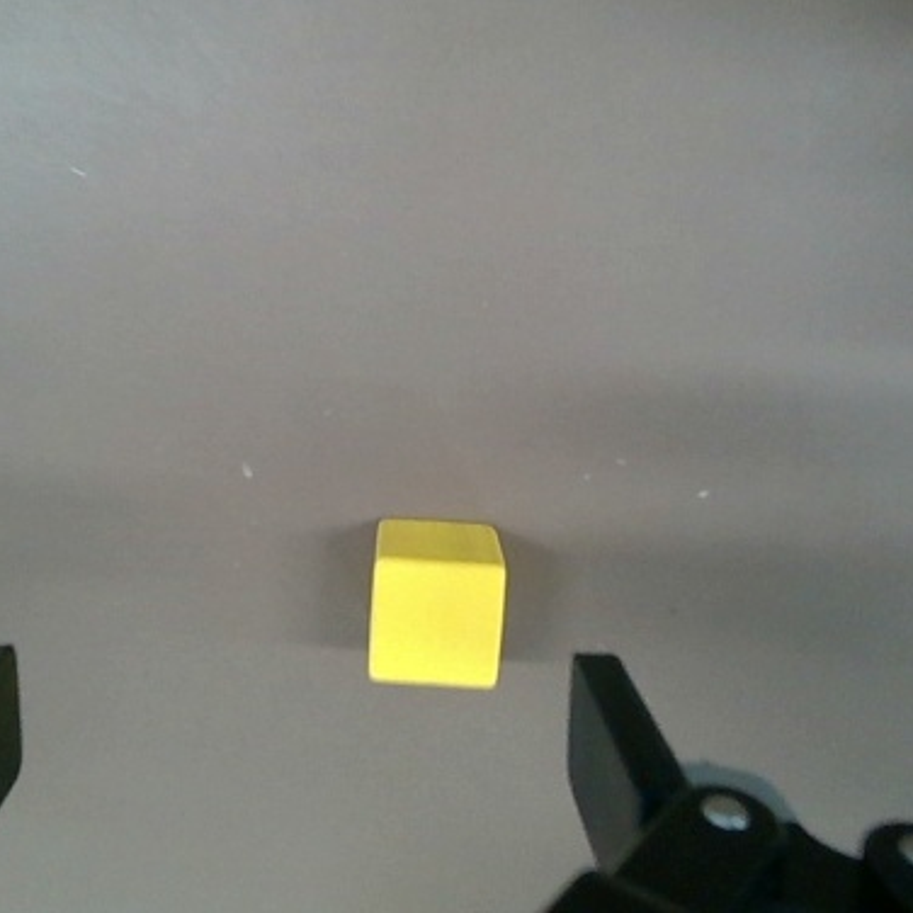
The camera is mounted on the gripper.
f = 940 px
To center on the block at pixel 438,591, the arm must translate right.
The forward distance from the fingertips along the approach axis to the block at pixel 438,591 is 184 millimeters.
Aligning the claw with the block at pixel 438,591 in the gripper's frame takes 40 millimeters right and 59 millimeters down.
